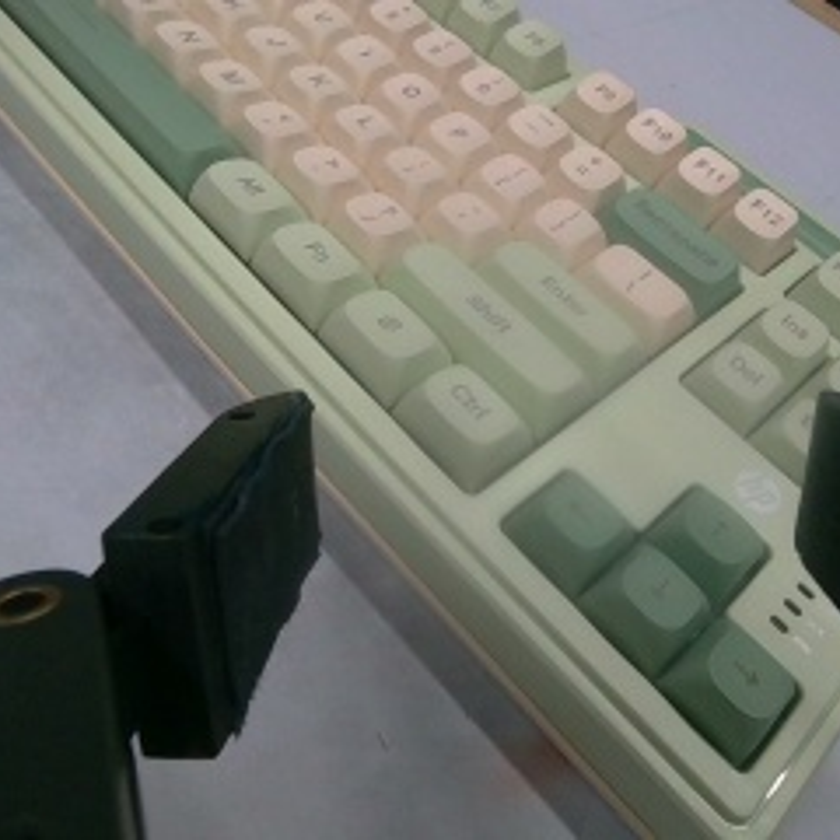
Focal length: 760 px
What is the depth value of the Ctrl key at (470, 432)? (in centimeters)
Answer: Close to 14.1 cm.
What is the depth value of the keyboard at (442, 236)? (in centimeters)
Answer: Close to 17.3 cm.
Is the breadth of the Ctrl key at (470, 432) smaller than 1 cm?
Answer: no
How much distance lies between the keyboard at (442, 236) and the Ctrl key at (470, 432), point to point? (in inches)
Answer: Just about 2.2 in.
